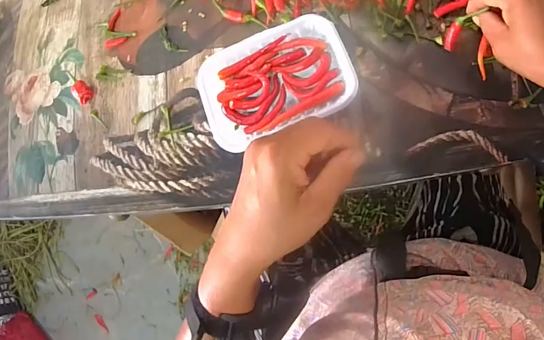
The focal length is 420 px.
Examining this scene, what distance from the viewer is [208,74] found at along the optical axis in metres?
0.378

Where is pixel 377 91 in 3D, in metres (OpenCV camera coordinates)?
(0.094, -0.070, 0.357)

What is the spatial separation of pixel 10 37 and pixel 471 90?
22.61 inches

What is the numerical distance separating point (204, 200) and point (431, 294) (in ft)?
0.708

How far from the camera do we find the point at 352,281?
403 millimetres

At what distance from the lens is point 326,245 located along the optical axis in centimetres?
54.7

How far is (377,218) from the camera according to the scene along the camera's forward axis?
1041mm

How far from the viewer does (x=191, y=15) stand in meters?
0.405

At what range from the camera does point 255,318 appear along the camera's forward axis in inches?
13.06

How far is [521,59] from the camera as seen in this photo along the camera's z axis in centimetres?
24.3

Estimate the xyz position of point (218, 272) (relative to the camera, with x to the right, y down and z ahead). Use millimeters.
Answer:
(-40, 74, 295)

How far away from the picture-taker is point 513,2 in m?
0.232

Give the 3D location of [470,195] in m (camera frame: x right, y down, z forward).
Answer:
(0.260, 0.039, 0.504)

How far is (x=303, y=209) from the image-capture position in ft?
0.904
